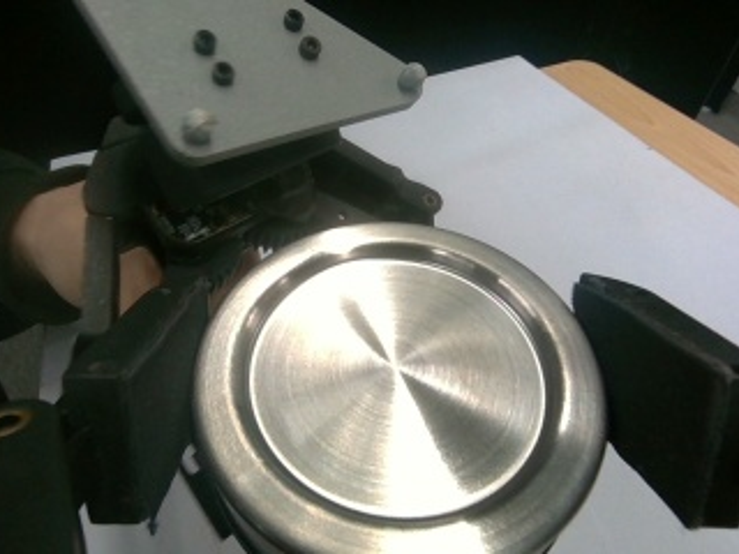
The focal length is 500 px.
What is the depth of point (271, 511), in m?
0.066
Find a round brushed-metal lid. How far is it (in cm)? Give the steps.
Position in the image: (400, 386)
Edges: (195, 387), (601, 387)
Size in the image = 601 - 195 = 406 px
Actual size ≈ 6.2 cm
Depth = focal length × actual size / size in the image = 500 × 6.2 / 406 = 7.6 cm
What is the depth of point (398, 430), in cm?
7.4
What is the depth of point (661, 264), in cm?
33.8
